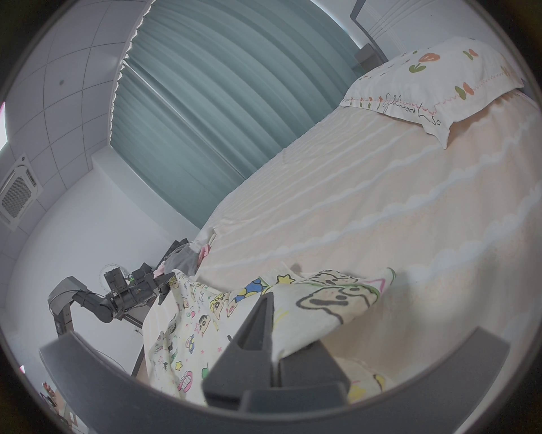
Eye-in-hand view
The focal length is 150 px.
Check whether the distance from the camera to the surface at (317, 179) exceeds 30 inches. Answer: No.
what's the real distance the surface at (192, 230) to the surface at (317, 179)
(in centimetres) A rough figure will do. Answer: Roughly 280 centimetres in a straight line.
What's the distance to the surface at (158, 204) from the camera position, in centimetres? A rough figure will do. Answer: Looks like 225 centimetres.
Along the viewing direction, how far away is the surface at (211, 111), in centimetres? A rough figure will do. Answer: 120 centimetres from the camera.
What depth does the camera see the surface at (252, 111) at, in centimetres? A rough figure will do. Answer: Approximately 115 centimetres.
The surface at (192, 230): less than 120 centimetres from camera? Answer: No.
